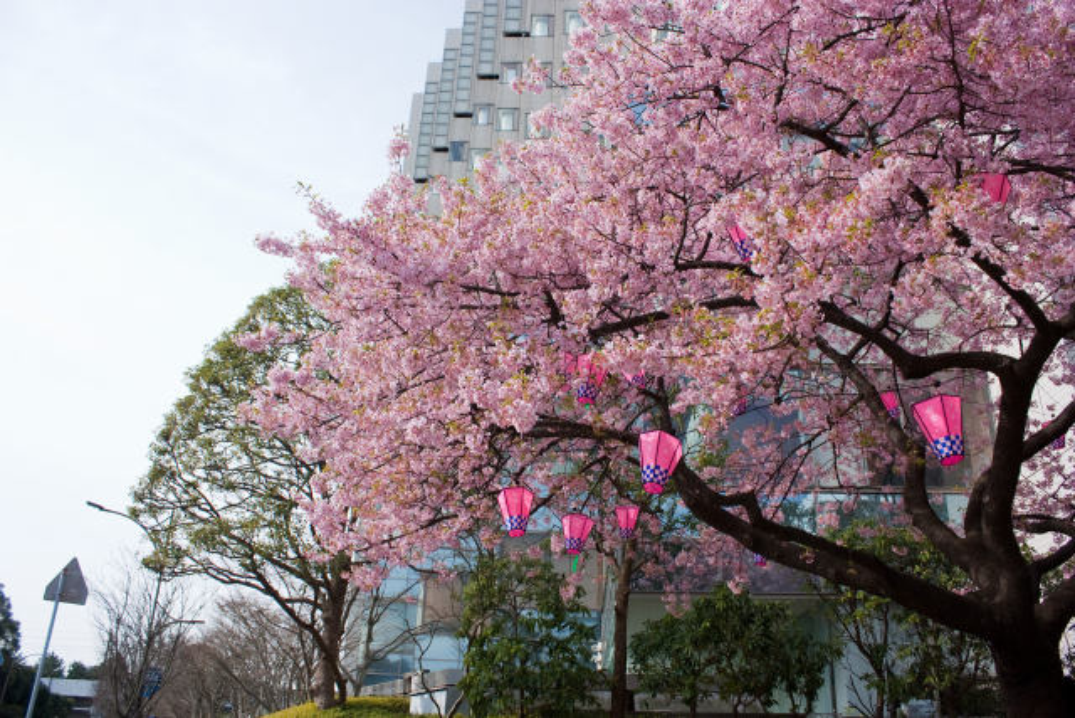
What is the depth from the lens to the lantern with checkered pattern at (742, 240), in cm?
628.9
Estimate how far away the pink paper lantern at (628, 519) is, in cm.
868.0
